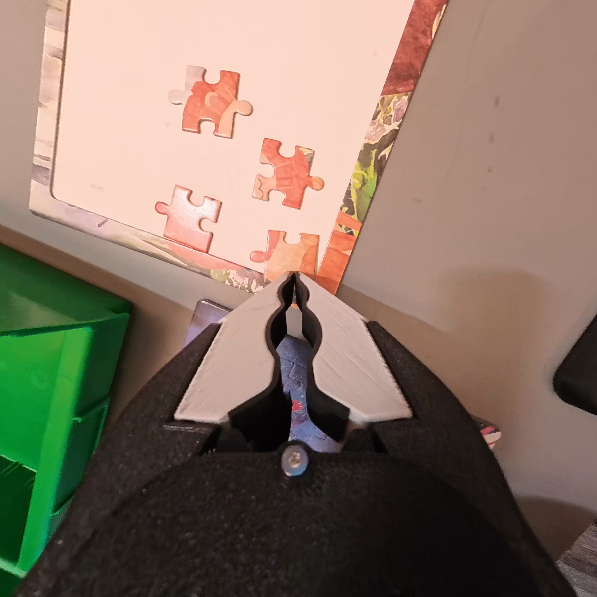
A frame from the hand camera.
depth reading for the surface at 262,510:
4.5 cm
range to the surface at 470,391:
16.1 cm
the surface at 550,146 ↔ the surface at 231,414 distance:
19.7 cm
the surface at 258,340 depth:
8.7 cm
larger camera distance the surface at 47,293 or the surface at 231,414:
The surface at 47,293
the surface at 209,217 distance from lens:
16.0 cm
the surface at 550,146 depth estimate:
13.1 cm
